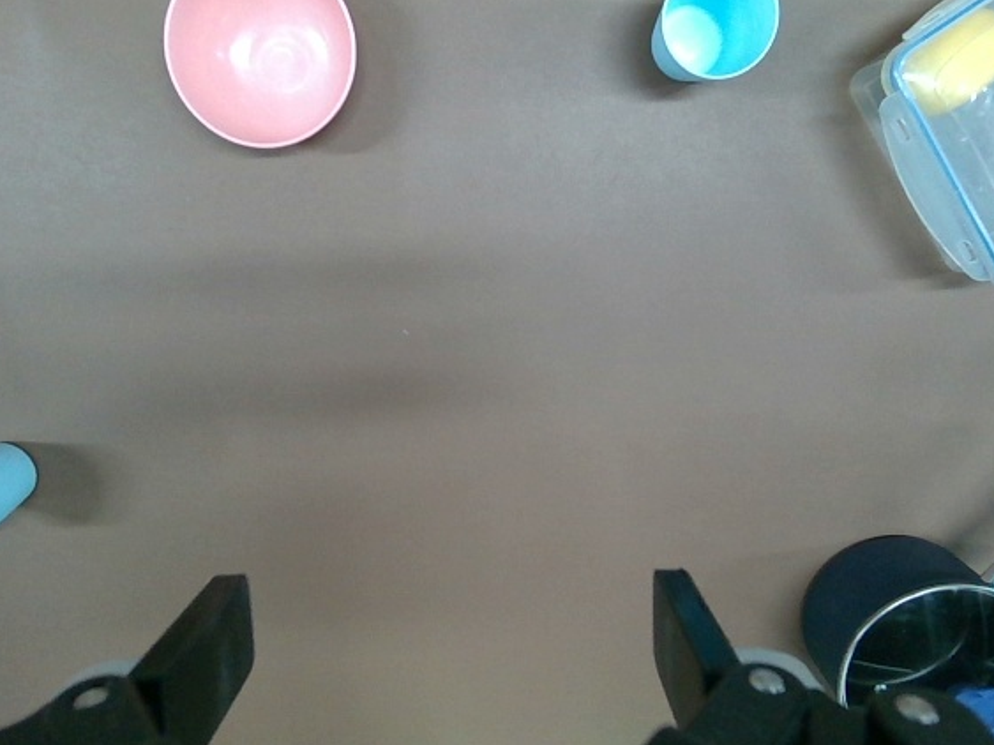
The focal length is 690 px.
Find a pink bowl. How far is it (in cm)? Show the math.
Location: (258, 36)
Edges: (165, 45), (355, 45)
Apparent size = 355 - 165 = 190 px
Physical size ~ 13.2 cm
Distance = focal length * physical size / apparent size = 690 * 13.2 / 190 = 47.9 cm
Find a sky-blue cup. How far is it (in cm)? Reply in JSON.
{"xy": [717, 20], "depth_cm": 50.5}
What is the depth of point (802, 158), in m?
0.54
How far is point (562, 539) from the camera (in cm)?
60.7
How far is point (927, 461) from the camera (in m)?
0.59
